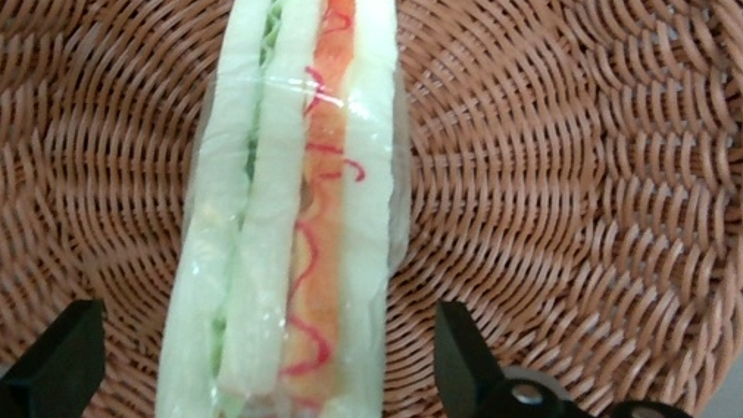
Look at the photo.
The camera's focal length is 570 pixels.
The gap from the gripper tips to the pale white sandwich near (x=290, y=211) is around 4.9 cm.
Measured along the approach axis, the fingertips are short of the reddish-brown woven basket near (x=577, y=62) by 6.3 cm.
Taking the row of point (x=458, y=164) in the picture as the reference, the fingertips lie below it.
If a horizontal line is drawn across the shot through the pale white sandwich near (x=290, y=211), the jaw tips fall below it.
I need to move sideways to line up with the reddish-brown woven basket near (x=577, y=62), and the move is 11.1 cm to the right.
